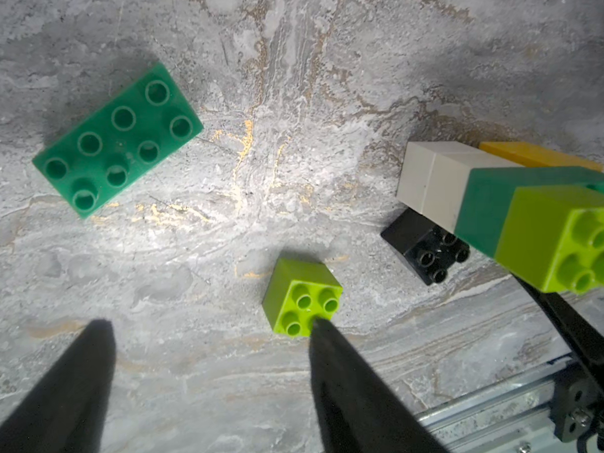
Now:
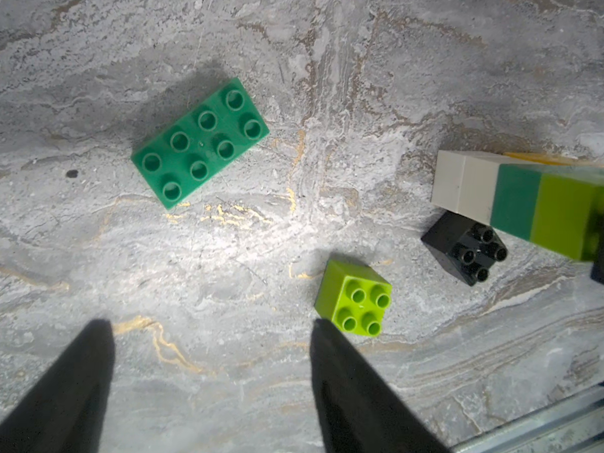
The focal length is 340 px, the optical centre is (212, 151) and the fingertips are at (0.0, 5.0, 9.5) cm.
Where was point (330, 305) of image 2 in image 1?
[276, 308]
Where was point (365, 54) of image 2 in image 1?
[328, 29]
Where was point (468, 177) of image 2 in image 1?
[436, 178]
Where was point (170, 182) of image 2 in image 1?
[82, 190]
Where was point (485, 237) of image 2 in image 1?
[448, 238]
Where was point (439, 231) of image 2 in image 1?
[399, 229]
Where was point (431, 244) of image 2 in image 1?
[390, 241]
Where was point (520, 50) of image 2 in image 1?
[512, 25]
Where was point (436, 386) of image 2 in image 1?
[386, 371]
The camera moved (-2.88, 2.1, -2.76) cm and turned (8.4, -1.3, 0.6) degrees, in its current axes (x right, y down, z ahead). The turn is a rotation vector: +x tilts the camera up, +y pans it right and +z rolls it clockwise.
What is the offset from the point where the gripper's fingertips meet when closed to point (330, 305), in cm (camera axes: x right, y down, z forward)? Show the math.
Same point in image 1: (276, 308)
Lens distortion: small
With the camera's turn undone = (276, 308) rotated by (-8.4, 1.3, -0.6) degrees = (292, 374)
Disparity in y = 374 - 305 = 69 px
Pixels from centre = 374 - 151 = 223 px
Depth = (focal length × move down - pixels from centre × move ahead) / disparity = (340 × 2.1 - 223 × (-2.76)) / 69 = (714 - (-615.48)) / 69 = 1329.48 / 69 = 19.3 cm
Right of the camera ≈ 6.7 cm
Down from the camera ≈ 8.2 cm
From the fingertips = (right, down, depth) - fingertips = (6.7, 8.2, 19.3) - (0.0, 5.0, 9.5) = (6.7, 3.2, 9.8) cm
Between the fingers? no
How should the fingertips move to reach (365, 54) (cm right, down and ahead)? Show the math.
Same point in image 1: (328, 29)
Lens distortion: small
With the camera's turn undone = (328, 29) rotated by (-8.4, 1.3, -0.6) degrees = (331, 81)
Disparity in x = 331 - 365 = -34 px
Pixels from centre = 331 - 212 = 119 px
Depth = (focal length × move right - pixels from centre × move ahead) / disparity = (340 × (-2.88) - 119 × (-2.76)) / (-34) = (-979.2 - (-328.44)) / (-34) = -650.76 / (-34) = 19.1 cm
Right of the camera ≈ 8.6 cm
Down from the camera ≈ -5.1 cm
From the fingertips = (right, down, depth) - fingertips = (8.6, -5.1, 19.1) - (0.0, 5.0, 9.5) = (8.6, -10.1, 9.6) cm
Between the fingers? no
